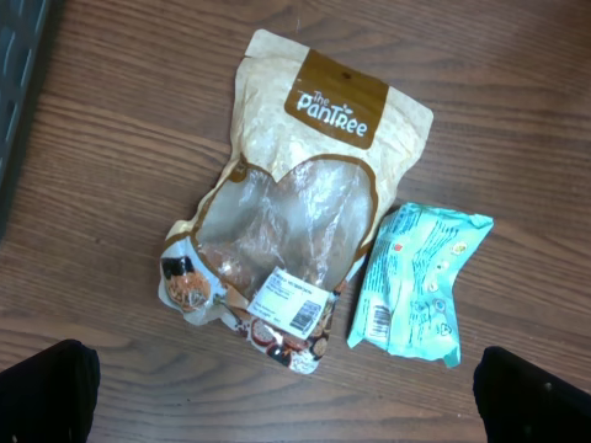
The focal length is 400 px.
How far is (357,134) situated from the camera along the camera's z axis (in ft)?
0.952

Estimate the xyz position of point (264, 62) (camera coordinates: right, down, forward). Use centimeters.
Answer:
(-2.3, -11.7, 29.3)

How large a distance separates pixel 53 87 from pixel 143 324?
0.190 meters

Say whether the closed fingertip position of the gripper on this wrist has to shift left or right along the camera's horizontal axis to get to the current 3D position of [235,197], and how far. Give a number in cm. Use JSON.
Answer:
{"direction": "left", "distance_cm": 3.8}

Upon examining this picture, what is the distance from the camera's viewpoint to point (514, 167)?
33.4cm

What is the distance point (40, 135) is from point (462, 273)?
1.131ft

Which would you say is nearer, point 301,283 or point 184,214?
point 301,283

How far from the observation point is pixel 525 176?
0.335 meters

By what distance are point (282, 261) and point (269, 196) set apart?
46 millimetres

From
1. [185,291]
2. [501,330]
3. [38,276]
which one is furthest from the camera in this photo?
[501,330]

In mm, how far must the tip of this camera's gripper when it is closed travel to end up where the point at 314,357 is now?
213

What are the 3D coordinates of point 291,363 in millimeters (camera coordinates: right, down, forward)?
(-3, 105, 293)

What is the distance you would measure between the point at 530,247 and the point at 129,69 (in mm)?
350

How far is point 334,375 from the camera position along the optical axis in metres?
0.313

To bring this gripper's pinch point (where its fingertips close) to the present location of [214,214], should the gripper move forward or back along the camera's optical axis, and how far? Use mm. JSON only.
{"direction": "forward", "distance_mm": 184}

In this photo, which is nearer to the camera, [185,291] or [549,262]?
[185,291]

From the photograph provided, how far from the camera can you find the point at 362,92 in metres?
0.302

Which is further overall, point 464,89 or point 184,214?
point 464,89

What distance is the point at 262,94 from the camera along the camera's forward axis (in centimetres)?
28.4

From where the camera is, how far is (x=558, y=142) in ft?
1.112

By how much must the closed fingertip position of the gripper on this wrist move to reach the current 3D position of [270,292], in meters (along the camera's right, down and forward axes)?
(-0.014, 0.014, 0.179)

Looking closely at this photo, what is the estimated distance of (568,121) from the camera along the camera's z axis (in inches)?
13.41

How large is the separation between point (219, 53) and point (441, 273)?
0.239m

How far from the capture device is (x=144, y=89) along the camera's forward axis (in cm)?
30.1

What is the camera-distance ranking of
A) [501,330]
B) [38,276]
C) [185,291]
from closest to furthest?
1. [185,291]
2. [38,276]
3. [501,330]

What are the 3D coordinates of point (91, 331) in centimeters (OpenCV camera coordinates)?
(-15.3, 8.3, 29.3)

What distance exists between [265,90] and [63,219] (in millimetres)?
178
